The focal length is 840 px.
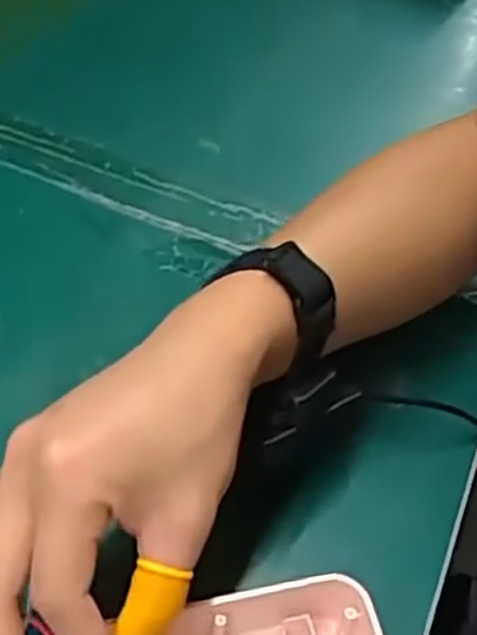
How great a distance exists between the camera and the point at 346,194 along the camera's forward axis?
41.8 centimetres

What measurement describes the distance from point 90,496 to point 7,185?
329mm

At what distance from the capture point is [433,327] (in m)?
0.50

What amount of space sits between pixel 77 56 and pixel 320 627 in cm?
74.6

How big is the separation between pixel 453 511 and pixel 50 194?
0.32 meters

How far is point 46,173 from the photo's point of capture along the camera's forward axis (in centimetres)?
57.2

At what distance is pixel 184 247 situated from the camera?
0.54 meters

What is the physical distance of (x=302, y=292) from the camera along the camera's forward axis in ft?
1.18

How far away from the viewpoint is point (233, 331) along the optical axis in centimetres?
34.4

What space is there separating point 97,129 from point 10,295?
557mm

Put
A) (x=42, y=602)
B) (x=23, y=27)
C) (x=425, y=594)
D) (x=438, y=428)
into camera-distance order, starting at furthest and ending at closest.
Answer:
(x=23, y=27) > (x=438, y=428) > (x=425, y=594) > (x=42, y=602)

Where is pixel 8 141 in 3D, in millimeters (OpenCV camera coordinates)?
(-162, -125, 591)

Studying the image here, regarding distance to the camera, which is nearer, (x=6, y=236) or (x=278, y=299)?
(x=278, y=299)

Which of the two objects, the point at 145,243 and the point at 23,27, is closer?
the point at 145,243

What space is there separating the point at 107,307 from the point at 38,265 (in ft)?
0.17

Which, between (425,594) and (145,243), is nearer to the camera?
(425,594)

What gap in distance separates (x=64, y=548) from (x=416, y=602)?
0.654 feet

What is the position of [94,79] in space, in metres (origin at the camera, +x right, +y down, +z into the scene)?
(-0.166, -0.274, 0.966)

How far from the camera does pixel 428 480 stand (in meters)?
0.44

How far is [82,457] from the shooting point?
28.2 cm

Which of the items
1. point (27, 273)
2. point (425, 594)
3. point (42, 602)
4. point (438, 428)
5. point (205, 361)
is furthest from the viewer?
point (27, 273)

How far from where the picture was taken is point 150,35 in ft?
3.10

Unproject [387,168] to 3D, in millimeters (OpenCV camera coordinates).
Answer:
(77, -77, 433)
